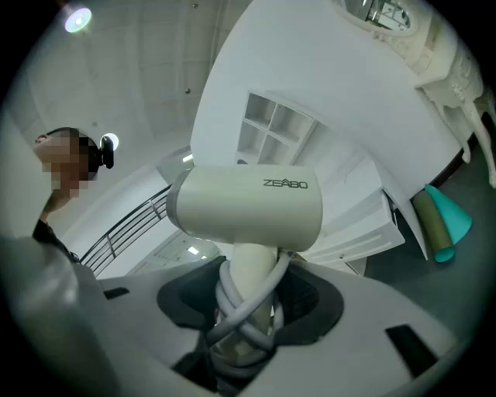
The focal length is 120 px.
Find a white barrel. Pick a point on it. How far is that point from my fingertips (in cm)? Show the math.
Where the fingertips would meet: at (240, 252), depth ~ 10.7 cm
White barrel: at (271, 205), depth ~ 8.1 cm
Ahead = object depth - fingertip depth = 8.1 - 10.7 = -2.6 cm
Right of the fingertips ~ 2.4 cm
Down from the fingertips ~ -4.7 cm
Distance = sqrt(ahead**2 + right**2 + down**2) = sqrt((-2.6)**2 + 2.4**2 + (-4.7)**2) = 5.9 cm
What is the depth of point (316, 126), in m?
0.879
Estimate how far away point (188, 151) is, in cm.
435.1
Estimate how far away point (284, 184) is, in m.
0.085
